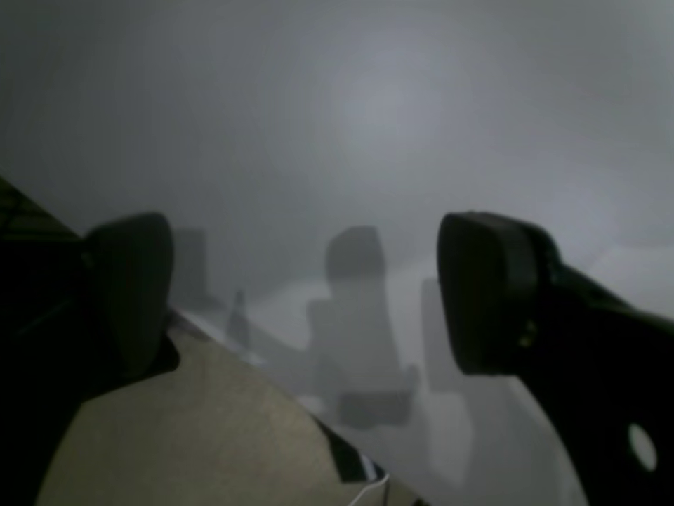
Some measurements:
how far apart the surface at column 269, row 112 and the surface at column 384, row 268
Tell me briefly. Estimated: 9.2cm.
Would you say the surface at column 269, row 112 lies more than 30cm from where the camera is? No
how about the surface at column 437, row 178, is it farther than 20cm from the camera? No
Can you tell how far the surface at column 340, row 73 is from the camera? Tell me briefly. Estimated at 17.7cm.
